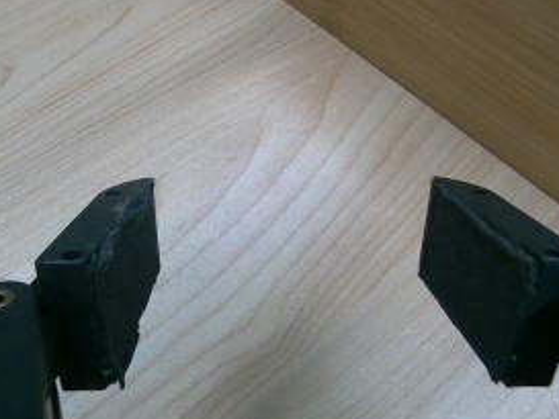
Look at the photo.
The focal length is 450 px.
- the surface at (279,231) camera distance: 16.2 centimeters.
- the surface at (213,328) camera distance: 14.3 centimeters.
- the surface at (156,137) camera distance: 18.1 centimeters.
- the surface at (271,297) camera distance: 14.9 centimeters.
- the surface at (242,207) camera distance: 16.6 centimeters.
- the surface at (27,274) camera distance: 14.9 centimeters.
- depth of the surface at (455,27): 16.6 centimeters.
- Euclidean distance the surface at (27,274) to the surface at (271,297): 8.4 centimeters.
